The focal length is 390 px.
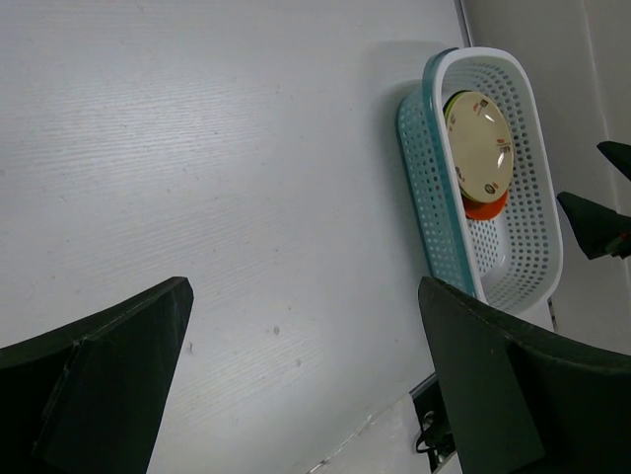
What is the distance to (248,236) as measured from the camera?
39.1 cm

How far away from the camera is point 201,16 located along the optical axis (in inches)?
14.63

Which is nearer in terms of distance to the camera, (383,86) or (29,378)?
(29,378)

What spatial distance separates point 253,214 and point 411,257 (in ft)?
0.782

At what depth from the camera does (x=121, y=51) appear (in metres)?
0.330

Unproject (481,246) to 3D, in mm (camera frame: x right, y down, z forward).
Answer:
(259, 6, 609)

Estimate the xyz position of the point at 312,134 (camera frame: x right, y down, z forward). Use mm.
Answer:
(-7, -123, 442)

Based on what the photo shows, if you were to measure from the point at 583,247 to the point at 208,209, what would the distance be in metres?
0.430

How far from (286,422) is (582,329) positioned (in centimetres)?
59.8

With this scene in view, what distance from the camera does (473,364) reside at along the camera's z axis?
0.100 meters

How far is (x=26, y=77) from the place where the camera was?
291 mm

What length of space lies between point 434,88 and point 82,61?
0.348m

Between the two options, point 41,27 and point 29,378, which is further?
point 41,27

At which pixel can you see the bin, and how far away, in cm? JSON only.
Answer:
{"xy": [424, 188], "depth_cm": 49.6}

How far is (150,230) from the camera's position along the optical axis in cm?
33.7

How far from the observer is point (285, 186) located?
41.8cm

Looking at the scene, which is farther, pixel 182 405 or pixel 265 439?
pixel 265 439

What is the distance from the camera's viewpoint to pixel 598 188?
61.1 cm
